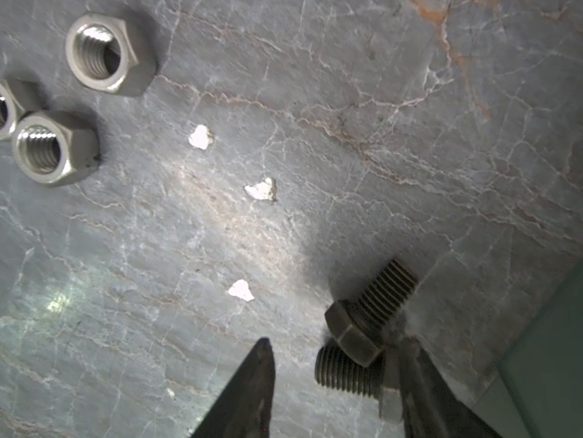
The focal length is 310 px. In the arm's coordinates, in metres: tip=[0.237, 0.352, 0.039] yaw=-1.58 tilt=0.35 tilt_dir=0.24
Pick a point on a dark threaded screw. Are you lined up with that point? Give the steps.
Dark threaded screw: pixel (340, 374)
Going straight down, the gripper lands at: (333, 343)
Error right in the picture ≈ 0.002 m
Error up in the picture ≈ -0.017 m
Picture right, in the arm's axes = (cos(yaw), sin(yaw)) = (cos(-1.58), sin(-1.58)) = (-0.009, -1.000)
Picture up, in the arm's axes = (-sin(yaw), cos(yaw)) = (1.000, -0.009)
Move = error right * picture right + error up * picture up = 0.002 * (-0.009, -1.000) + (-0.017) * (1.000, -0.009) = (-0.017, -0.002) m
Target = tip + move = (0.237, 0.352) + (-0.017, -0.002) = (0.220, 0.350) m
Distance to move = sqrt((-0.017)^2 + (-0.002)^2) = 0.017 m
Lined up (within 0.02 m)? 0.017 < 0.02, so yes
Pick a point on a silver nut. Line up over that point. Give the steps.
Silver nut: pixel (108, 49)
Going straight down, the gripper lands at: (333, 343)
Error right in the picture ≈ -0.087 m
Error up in the picture ≈ 0.093 m
Picture right, in the arm's axes = (cos(yaw), sin(yaw)) = (cos(-1.58), sin(-1.58)) = (-0.009, -1.000)
Picture up, in the arm's axes = (-sin(yaw), cos(yaw)) = (1.000, -0.009)
Move = error right * picture right + error up * picture up = -0.087 * (-0.009, -1.000) + 0.093 * (1.000, -0.009) = (0.094, 0.086) m
Target = tip + move = (0.237, 0.352) + (0.094, 0.086) = (0.331, 0.438) m
Distance to move = sqrt(0.094^2 + 0.086^2) = 0.127 m
Lined up before moving (within 0.02 m)? 0.127 >= 0.02, so no
